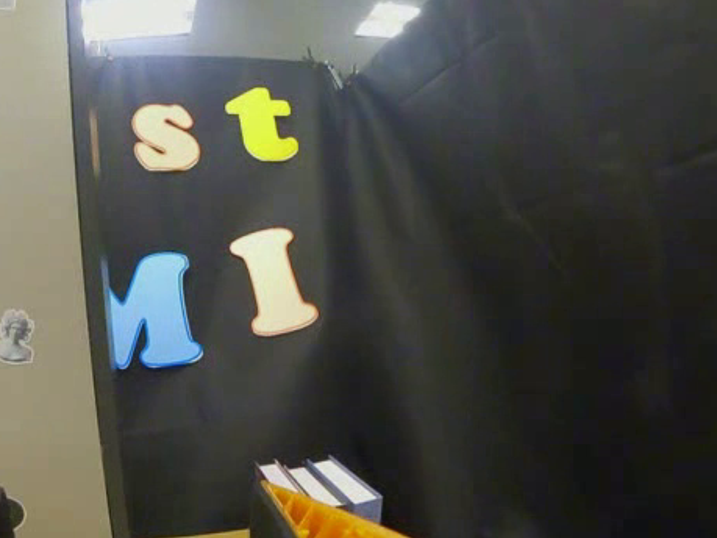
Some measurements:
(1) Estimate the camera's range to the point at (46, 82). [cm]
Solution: It's roughly 35.8 centimeters from the lens.
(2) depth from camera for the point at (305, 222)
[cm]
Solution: Close to 129.8 centimeters.
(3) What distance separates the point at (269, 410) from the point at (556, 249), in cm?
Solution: Close to 73.2 centimeters.
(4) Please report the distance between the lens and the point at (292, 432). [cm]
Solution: Somewhere near 111.7 centimeters.
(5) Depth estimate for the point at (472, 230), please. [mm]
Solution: Its depth is about 1074 millimeters.
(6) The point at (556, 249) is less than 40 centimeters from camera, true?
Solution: nope
